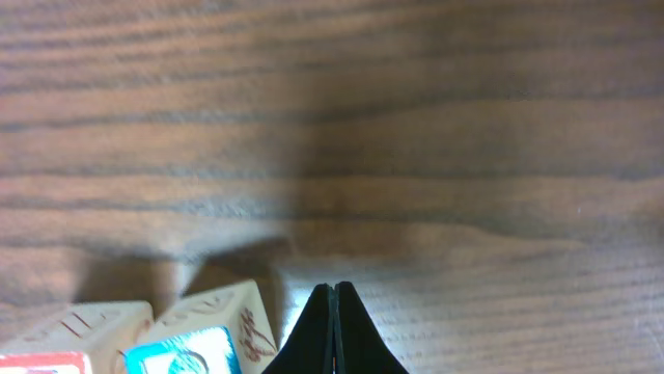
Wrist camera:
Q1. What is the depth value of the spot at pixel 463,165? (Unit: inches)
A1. 4.3 in.

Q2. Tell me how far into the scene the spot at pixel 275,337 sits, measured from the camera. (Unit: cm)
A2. 11.7 cm, roughly.

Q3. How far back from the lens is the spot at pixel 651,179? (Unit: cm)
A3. 10.7 cm or so.

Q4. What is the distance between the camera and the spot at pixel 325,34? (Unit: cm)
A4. That's 10.6 cm.

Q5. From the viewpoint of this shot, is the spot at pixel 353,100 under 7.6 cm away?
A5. No

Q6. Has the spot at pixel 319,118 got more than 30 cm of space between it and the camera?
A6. No

